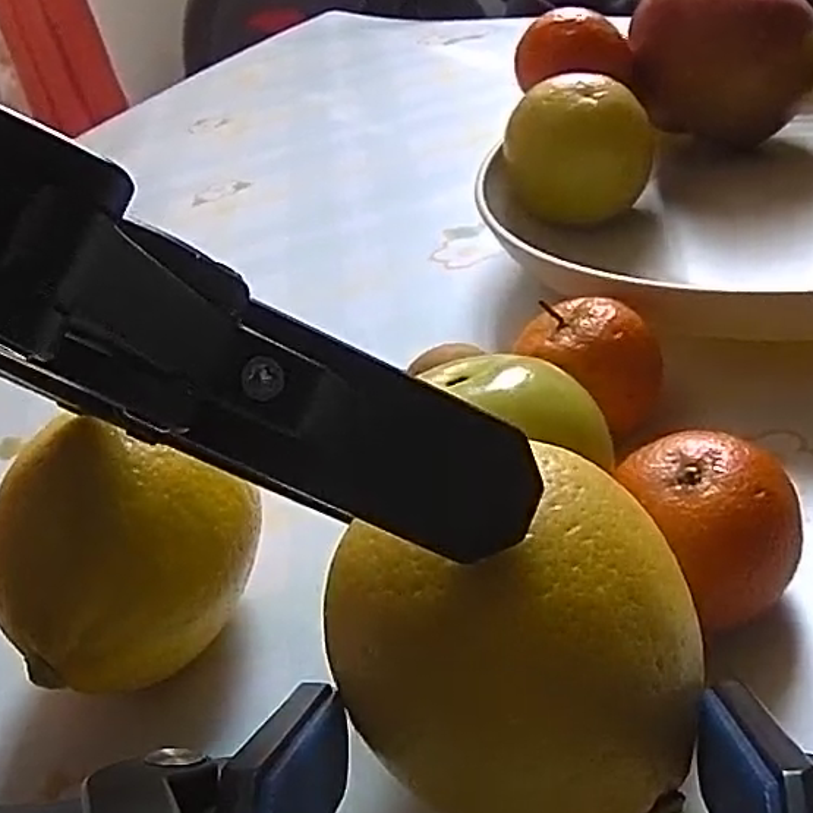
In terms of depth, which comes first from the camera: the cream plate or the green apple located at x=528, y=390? Pretty sure it's the green apple.
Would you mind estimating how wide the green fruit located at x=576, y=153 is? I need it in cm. Approximately 4.6 cm.
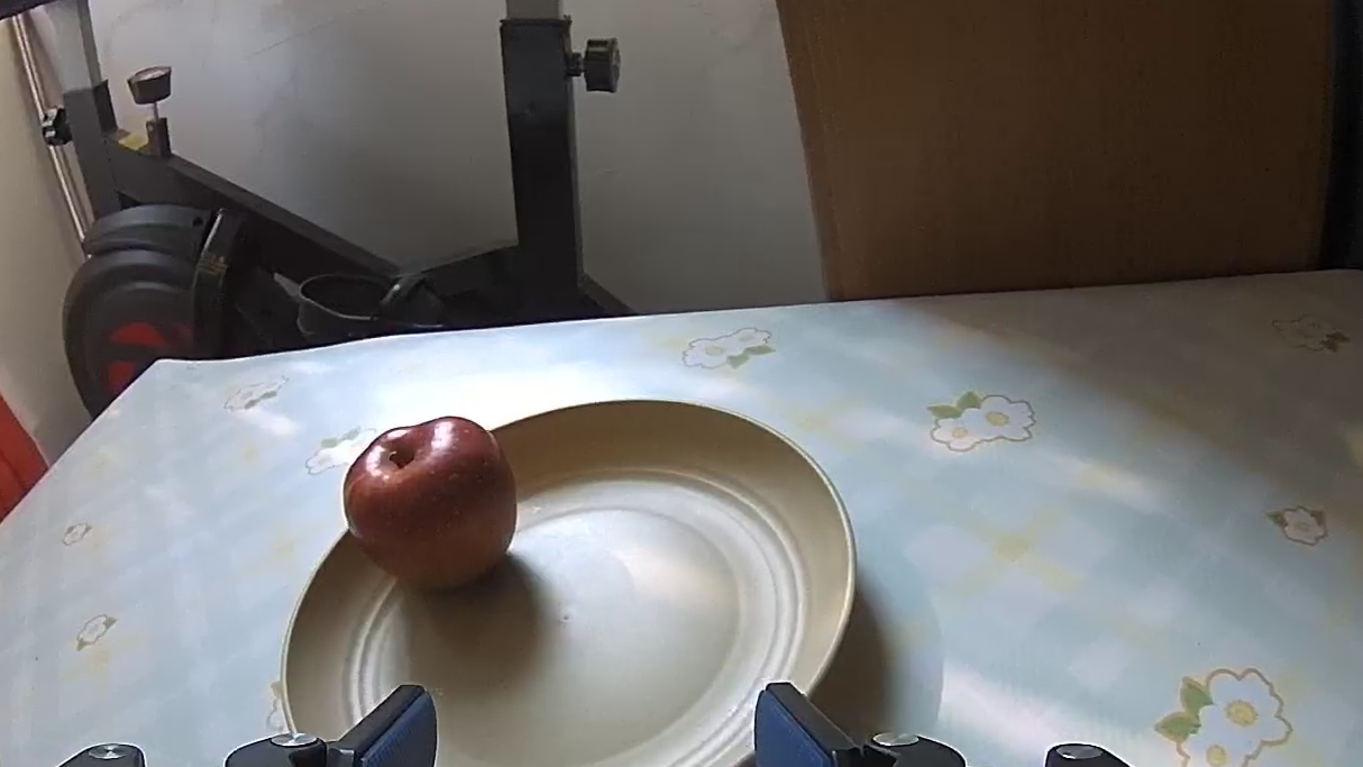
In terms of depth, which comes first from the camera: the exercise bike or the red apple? Pretty sure it's the red apple.
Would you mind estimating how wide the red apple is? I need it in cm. Approximately 6.1 cm.
